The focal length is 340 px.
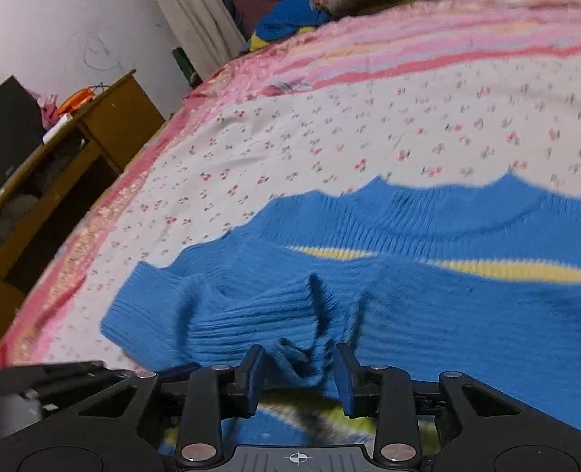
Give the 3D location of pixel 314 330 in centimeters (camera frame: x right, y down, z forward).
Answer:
(1.3, 5.2, 18.0)

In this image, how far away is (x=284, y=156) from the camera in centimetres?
41.5

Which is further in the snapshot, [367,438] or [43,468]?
[367,438]

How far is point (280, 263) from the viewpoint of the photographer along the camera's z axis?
24.4 cm

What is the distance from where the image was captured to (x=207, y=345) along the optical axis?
21.1 cm

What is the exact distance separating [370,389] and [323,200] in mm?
222

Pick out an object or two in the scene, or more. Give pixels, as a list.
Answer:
- bunched cuff (300, 361)

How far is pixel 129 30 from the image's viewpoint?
1785 mm

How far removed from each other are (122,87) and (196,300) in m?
1.405

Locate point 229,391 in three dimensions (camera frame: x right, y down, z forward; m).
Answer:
(-0.017, 0.041, 0.083)

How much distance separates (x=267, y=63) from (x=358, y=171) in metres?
0.708

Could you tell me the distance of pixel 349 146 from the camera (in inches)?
14.72

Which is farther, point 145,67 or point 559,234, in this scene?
point 145,67

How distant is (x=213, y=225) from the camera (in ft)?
1.228

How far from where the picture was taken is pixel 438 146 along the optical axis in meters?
0.306

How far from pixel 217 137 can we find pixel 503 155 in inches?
17.00

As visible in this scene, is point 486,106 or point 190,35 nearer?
point 486,106

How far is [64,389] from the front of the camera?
150 mm
